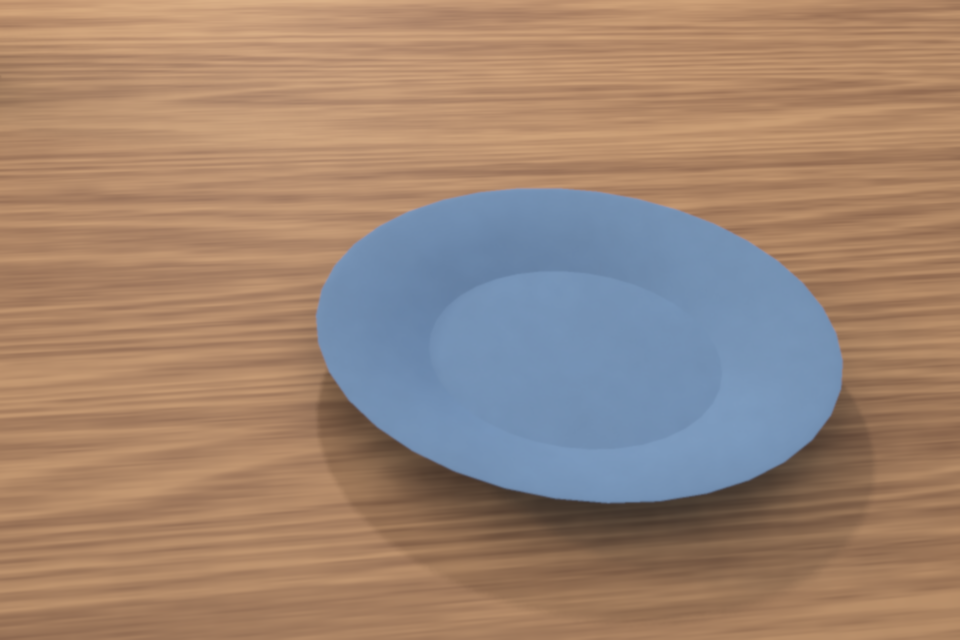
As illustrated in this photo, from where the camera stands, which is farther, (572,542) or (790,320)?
(790,320)

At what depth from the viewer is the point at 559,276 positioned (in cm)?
60.2

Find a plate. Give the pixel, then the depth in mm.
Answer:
[579, 345], 568 mm

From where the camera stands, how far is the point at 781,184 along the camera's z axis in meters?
0.678

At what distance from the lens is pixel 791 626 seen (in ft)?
1.543

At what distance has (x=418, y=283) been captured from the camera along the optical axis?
58.2cm

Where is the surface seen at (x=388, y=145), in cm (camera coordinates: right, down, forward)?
(-3.9, -7.4, 68.0)

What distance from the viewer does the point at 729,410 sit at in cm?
53.9

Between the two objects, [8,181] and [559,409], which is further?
[8,181]

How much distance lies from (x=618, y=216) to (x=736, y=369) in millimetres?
91

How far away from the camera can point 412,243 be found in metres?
0.595

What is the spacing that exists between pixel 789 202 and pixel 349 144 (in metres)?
0.185

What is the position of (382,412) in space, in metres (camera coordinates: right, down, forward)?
(-0.031, 0.029, 0.511)

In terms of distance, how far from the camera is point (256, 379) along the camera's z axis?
1.788ft

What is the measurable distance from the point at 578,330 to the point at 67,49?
297 millimetres

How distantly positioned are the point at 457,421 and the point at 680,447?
0.072 meters

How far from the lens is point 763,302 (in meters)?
0.583

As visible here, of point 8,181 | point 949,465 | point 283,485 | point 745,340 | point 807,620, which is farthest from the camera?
point 8,181
